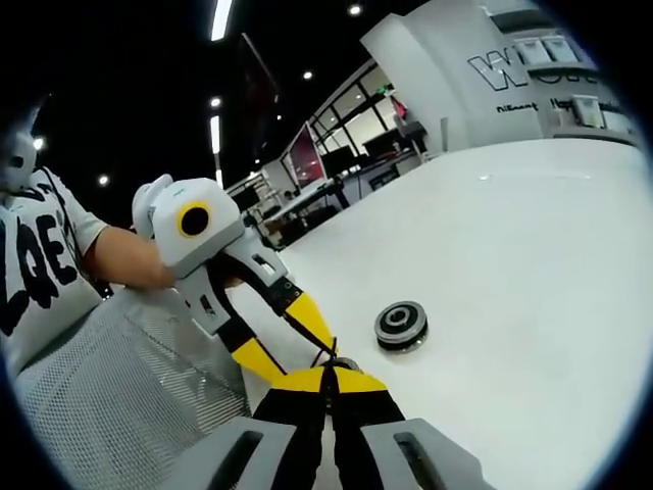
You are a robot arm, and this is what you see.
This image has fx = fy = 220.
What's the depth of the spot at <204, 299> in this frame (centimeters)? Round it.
The camera is separated from the spot at <204, 299> by 15 centimeters.
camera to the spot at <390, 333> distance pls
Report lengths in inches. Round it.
In this image, the depth of the spot at <390, 333> is roughly 6 inches.
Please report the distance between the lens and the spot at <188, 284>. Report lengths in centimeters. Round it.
Along the camera's viewing axis, the spot at <188, 284> is 15 centimeters out.
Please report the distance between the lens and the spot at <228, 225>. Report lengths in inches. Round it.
In camera coordinates, the spot at <228, 225> has a depth of 6 inches.
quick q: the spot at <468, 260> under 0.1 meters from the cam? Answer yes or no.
No
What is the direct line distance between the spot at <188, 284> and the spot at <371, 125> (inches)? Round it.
The distance from the spot at <188, 284> to the spot at <371, 125> is 150 inches.
